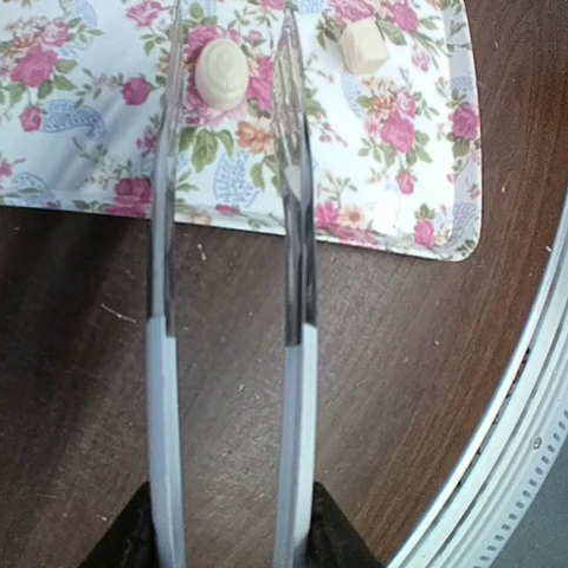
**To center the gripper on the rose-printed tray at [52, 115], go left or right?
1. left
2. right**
1.

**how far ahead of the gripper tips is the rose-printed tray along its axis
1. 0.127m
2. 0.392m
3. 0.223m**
1.

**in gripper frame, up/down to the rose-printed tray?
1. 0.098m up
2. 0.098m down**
1.

